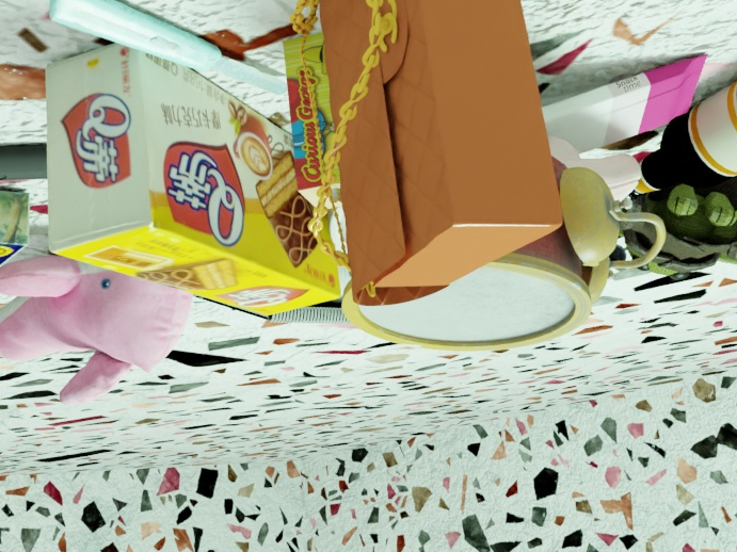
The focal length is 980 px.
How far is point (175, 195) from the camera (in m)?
0.57
